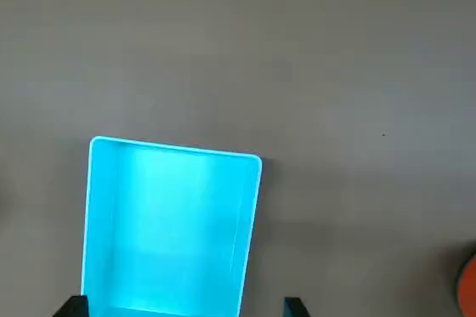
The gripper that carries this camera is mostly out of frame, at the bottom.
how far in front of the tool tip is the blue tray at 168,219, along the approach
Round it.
16 in
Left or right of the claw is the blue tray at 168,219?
left
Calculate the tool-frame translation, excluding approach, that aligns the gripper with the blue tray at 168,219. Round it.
left: 2 in; down: 2 in
